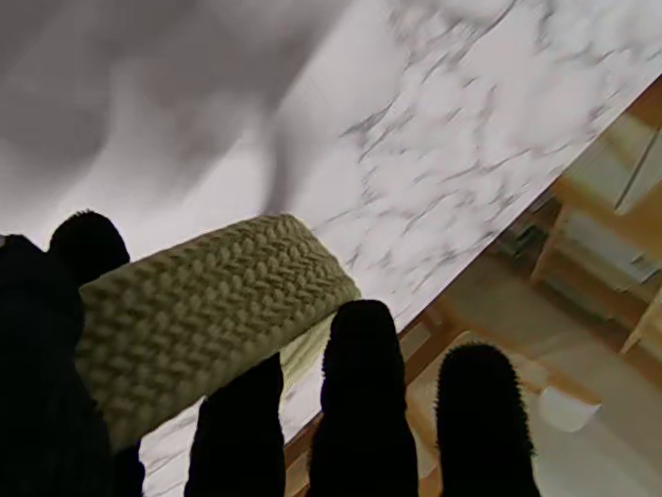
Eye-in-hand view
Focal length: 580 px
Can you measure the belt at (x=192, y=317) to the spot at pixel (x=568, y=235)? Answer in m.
0.680
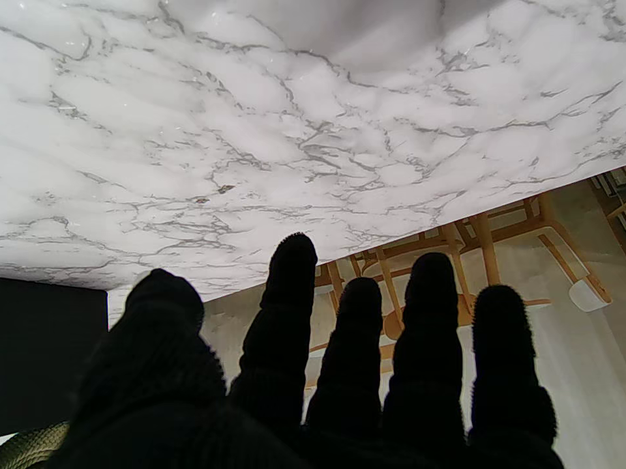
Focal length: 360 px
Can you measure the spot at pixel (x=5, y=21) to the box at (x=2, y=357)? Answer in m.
0.354
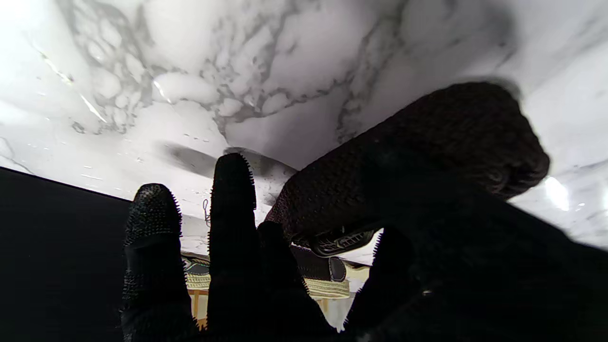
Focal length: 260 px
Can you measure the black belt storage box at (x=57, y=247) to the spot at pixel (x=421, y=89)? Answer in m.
0.195
